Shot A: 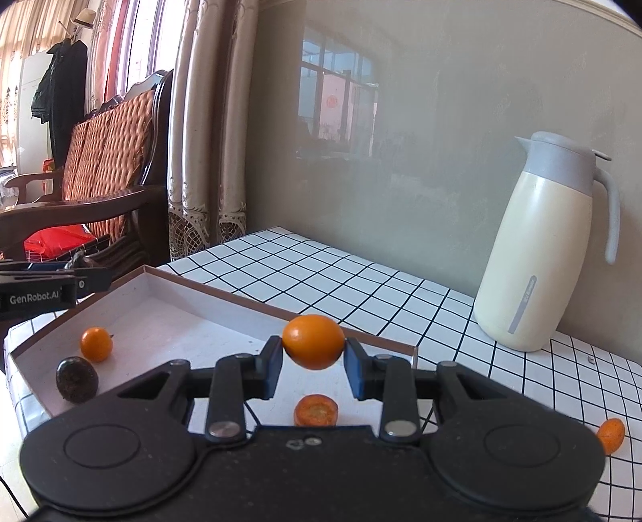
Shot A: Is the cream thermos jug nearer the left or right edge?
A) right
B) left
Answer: A
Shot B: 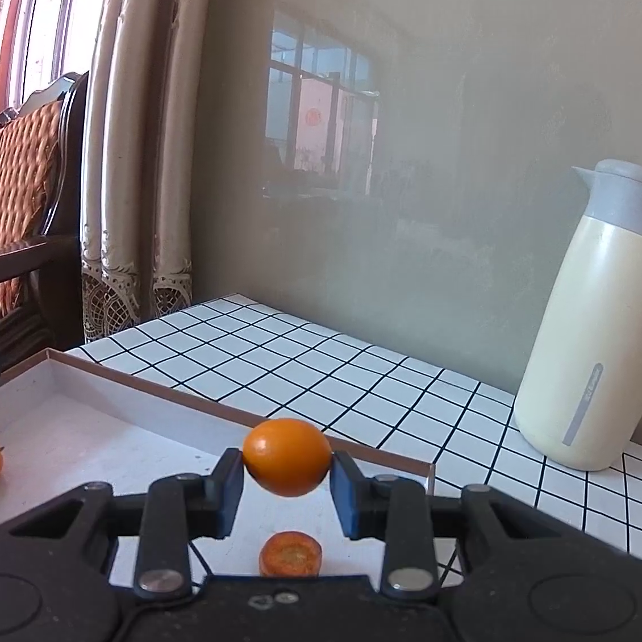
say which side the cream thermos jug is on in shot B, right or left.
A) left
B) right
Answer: B
